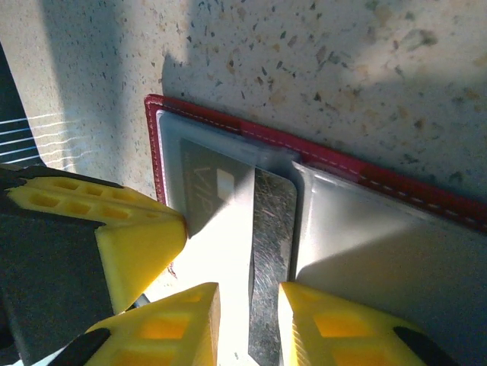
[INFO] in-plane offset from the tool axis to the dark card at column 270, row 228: 6 mm to the right, 21 mm up
